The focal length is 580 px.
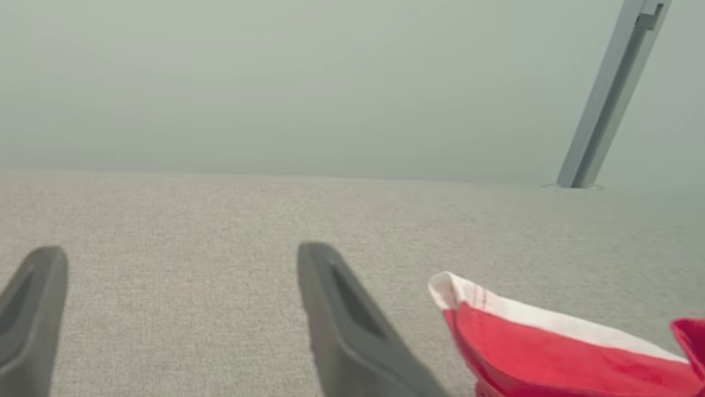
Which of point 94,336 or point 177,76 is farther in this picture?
point 177,76

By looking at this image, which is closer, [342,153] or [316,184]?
[316,184]

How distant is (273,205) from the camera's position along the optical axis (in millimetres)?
456

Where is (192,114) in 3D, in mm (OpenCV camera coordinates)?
(-216, -116, 787)

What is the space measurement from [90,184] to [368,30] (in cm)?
47.2

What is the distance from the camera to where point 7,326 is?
0.247 ft

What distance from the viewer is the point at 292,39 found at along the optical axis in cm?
77.8

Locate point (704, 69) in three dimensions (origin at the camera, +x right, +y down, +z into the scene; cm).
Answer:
(48.2, -18.0, 96.6)

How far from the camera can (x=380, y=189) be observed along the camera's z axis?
0.520 m

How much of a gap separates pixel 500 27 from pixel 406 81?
5.30 inches

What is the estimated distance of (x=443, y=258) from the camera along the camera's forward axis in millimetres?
420

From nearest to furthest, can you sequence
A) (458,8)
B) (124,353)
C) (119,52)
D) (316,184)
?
(124,353), (316,184), (119,52), (458,8)

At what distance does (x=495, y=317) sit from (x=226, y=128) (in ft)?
2.051

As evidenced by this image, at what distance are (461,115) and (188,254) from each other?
1.990ft

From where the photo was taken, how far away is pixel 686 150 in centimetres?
102.8

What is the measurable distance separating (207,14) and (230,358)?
1.829 ft

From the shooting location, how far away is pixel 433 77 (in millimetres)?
856

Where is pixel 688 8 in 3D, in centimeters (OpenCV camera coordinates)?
(43.8, -25.2, 91.5)

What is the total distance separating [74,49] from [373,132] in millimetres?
428

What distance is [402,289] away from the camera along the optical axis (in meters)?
0.373

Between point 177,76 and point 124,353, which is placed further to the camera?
point 177,76

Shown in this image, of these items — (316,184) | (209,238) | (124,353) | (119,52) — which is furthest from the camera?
(119,52)

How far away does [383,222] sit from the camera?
0.457 m
